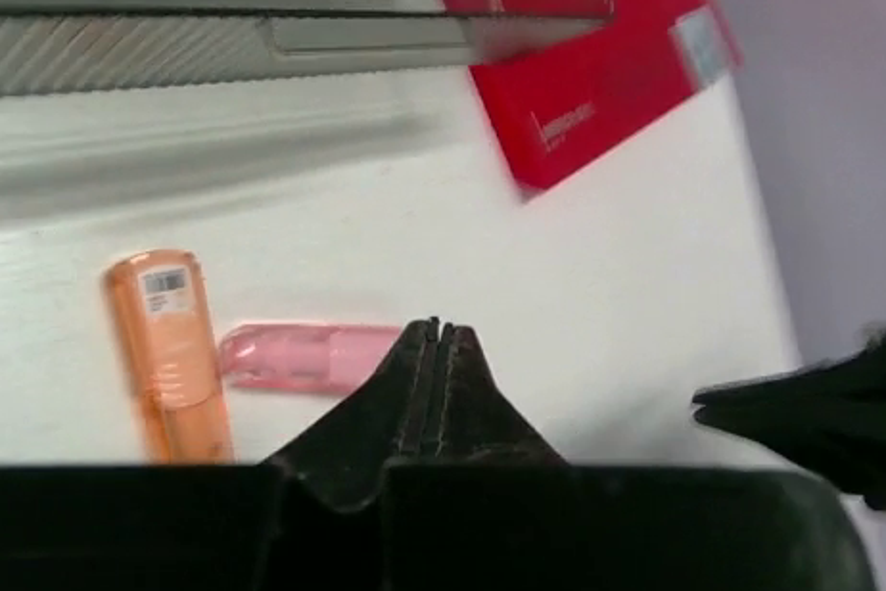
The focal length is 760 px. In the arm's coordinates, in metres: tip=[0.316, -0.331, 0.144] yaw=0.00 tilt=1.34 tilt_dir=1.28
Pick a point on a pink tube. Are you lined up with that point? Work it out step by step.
Pink tube: pixel (326, 359)
Spot straight below the gripper: (137, 394)
Gap right in the image ≈ 0.065 m
Gap up in the image ≈ 0.019 m
Image right, in the arm's axes = (cos(yaw), sin(yaw)) = (cos(0.00), sin(0.00)) = (1.000, 0.000)
Image up, in the arm's axes = (-sin(yaw), cos(yaw)) = (0.000, 1.000)
Move = gap right × image right + gap up × image up = 0.065 × (1.000, 0.000) + 0.019 × (0.000, 1.000) = (0.065, 0.019) m
New position = tip + move = (0.316, -0.331) + (0.065, 0.019) = (0.381, -0.312) m
Length of the move = √(0.065² + 0.019²) = 0.068 m
Lined up (within 0.02 m)? 0.068 ≥ 0.02, so no
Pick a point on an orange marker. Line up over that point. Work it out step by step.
Orange marker: pixel (158, 288)
Spot straight below the gripper: (137, 394)
Gap right in the image ≈ -0.002 m
Gap up in the image ≈ 0.031 m
Image right, in the arm's axes = (cos(yaw), sin(yaw)) = (cos(0.00), sin(0.00)) = (1.000, 0.000)
Image up, in the arm's axes = (-sin(yaw), cos(yaw)) = (0.000, 1.000)
Move = gap right × image right + gap up × image up = -0.002 × (1.000, 0.000) + 0.031 × (0.000, 1.000) = (-0.002, 0.031) m
New position = tip + move = (0.316, -0.331) + (-0.002, 0.031) = (0.314, -0.300) m
Length of the move = √((-0.002)² + 0.031²) = 0.031 m
Lined up before moving (within 0.02 m)? 0.031 ≥ 0.02, so no
